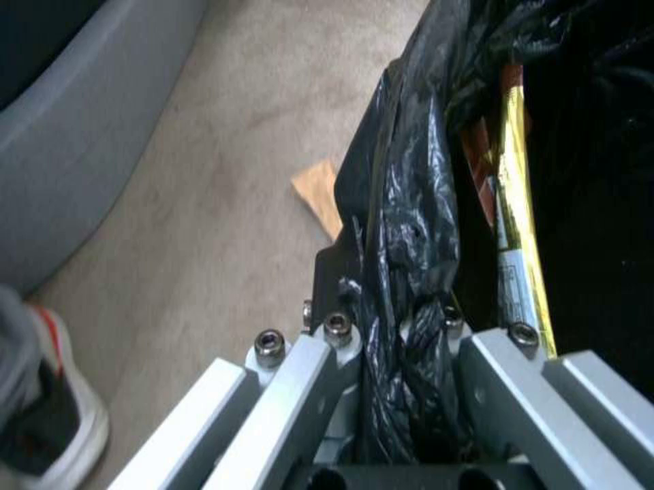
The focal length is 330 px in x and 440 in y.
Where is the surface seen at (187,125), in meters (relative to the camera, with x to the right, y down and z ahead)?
(-0.294, -0.193, 0.700)

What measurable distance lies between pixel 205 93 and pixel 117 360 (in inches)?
18.50

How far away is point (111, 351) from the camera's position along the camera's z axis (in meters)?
0.484

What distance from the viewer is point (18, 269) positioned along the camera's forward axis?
48.2 centimetres

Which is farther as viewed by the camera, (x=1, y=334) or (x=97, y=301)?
(x=97, y=301)

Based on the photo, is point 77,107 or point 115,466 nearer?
point 115,466

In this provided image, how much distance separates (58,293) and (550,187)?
678 millimetres

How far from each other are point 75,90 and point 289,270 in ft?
1.281

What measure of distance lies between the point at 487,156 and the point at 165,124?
716 millimetres

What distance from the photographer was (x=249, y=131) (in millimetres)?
670

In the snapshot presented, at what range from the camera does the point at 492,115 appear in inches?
6.04

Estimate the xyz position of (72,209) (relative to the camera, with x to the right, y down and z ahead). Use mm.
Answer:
(-415, -46, 534)

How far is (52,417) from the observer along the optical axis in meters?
0.370

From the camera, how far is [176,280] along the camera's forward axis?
20.71 inches

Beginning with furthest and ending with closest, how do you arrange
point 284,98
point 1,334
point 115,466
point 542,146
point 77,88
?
point 284,98 → point 77,88 → point 115,466 → point 1,334 → point 542,146

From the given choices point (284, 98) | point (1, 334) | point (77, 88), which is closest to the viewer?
point (1, 334)

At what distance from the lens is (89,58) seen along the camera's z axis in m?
0.522

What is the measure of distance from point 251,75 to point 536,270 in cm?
74.2

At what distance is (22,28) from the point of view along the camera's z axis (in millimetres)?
460

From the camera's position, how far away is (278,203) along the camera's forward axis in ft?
1.885

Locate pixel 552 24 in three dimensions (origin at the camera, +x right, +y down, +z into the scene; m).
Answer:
(0.099, -0.073, 0.141)

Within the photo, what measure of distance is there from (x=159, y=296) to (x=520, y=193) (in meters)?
0.517

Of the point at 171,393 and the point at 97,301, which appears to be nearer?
the point at 171,393
